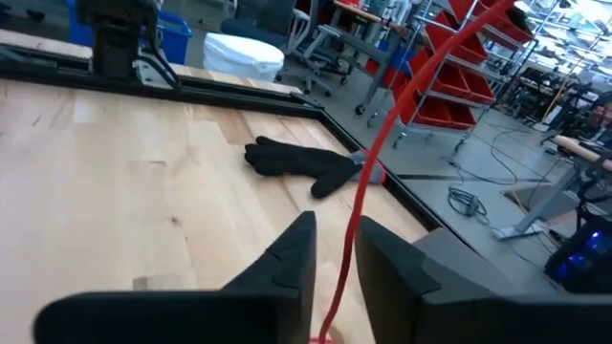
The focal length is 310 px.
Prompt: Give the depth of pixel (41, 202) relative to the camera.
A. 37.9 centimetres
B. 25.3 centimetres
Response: B

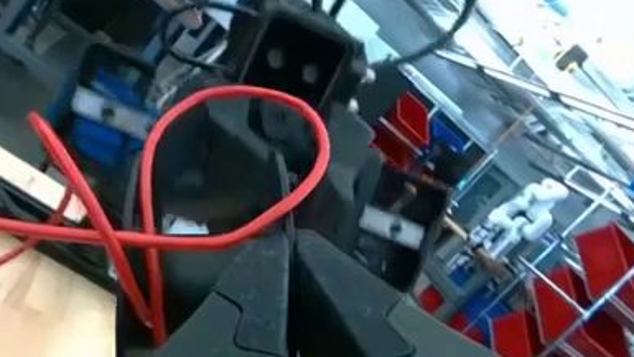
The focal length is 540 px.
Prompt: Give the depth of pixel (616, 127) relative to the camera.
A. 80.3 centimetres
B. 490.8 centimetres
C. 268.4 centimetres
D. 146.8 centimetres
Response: B

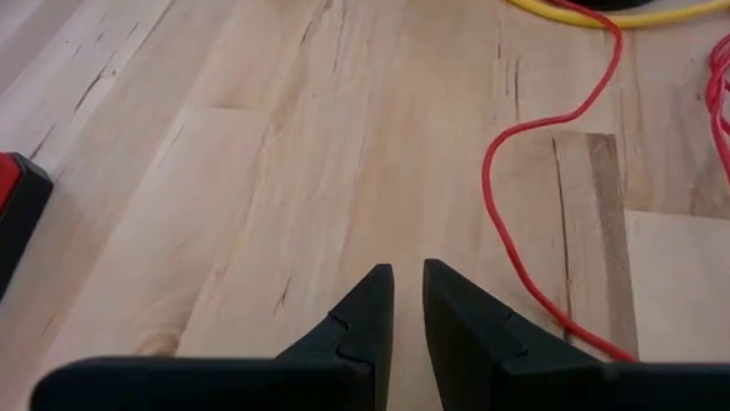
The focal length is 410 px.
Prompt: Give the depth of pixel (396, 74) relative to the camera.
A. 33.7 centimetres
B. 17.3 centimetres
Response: B

